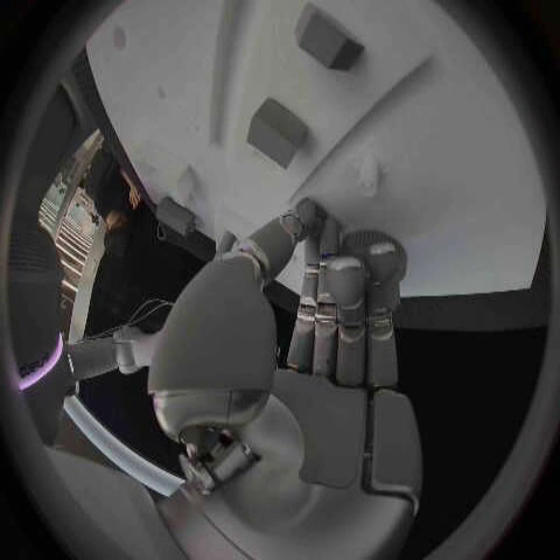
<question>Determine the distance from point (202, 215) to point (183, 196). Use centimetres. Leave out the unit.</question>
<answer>6.4</answer>
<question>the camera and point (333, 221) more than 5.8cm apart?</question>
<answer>yes</answer>
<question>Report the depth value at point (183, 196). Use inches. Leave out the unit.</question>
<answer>5.7</answer>
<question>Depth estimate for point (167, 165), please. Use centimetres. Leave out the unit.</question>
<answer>12.8</answer>
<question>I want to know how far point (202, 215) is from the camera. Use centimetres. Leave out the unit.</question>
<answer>20.8</answer>
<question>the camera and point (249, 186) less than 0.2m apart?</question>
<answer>yes</answer>
